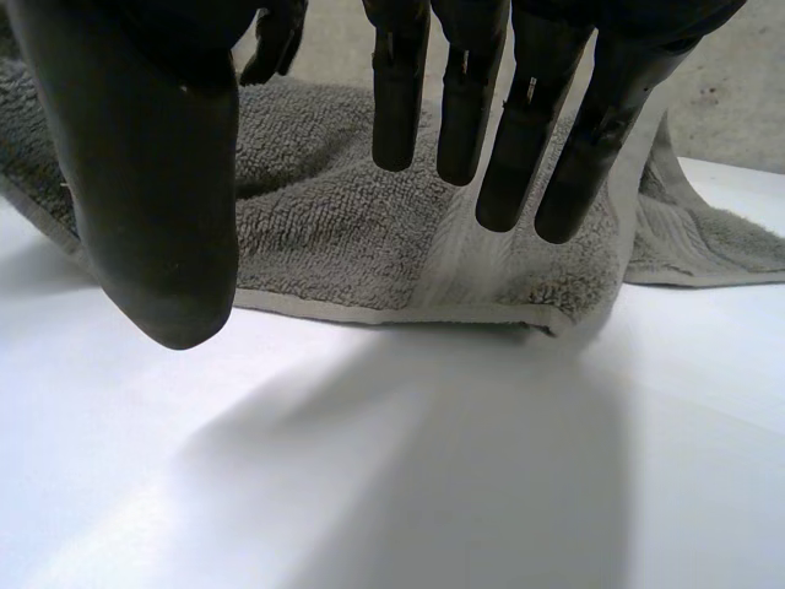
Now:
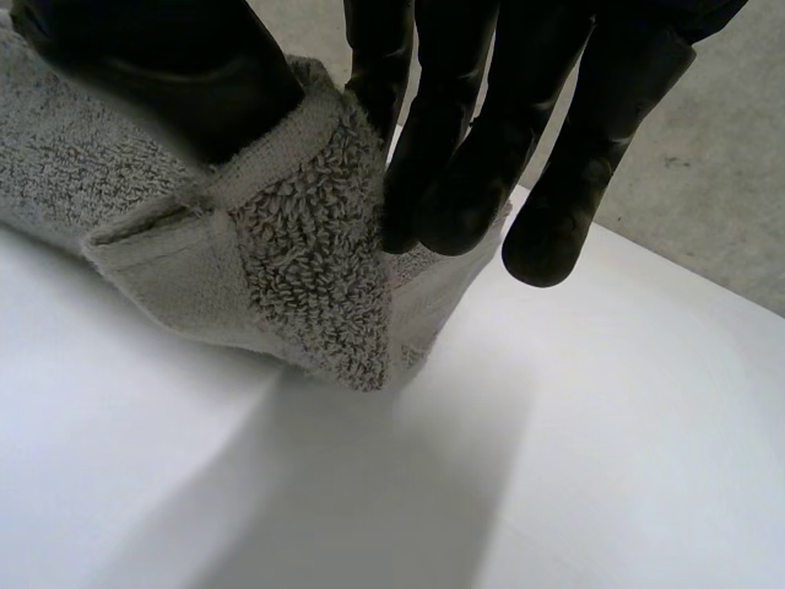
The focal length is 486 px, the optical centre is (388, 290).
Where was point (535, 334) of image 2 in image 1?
out of view
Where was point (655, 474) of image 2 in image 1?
out of view
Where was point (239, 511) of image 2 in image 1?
out of view
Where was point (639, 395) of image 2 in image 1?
out of view
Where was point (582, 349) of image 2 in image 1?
out of view
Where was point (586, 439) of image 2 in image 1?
out of view
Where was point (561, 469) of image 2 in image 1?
out of view
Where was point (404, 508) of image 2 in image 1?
out of view
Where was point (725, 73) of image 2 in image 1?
out of view
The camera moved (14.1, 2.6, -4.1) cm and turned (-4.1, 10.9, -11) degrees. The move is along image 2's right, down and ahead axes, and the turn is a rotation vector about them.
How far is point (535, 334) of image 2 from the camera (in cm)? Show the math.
Match in image 1: out of view, so can't triangulate
Estimated depth ≈ 42.5 cm
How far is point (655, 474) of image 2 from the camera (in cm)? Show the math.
Match in image 1: out of view, so can't triangulate
Estimated depth ≈ 34.8 cm
